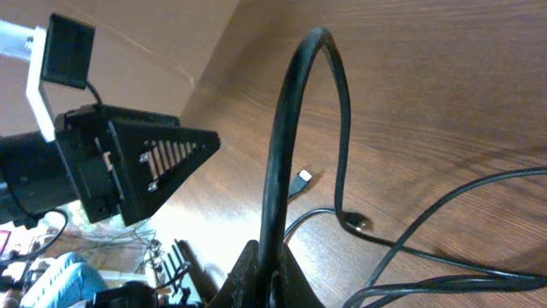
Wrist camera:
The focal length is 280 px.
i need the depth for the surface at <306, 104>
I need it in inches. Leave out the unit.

17.8

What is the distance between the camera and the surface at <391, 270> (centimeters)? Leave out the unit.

27.3

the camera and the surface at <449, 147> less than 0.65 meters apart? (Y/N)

Y

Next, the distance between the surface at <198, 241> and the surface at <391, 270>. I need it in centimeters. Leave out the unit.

37.6

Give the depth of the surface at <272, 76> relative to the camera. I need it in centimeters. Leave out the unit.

55.4

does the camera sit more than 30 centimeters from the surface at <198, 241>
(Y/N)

Y

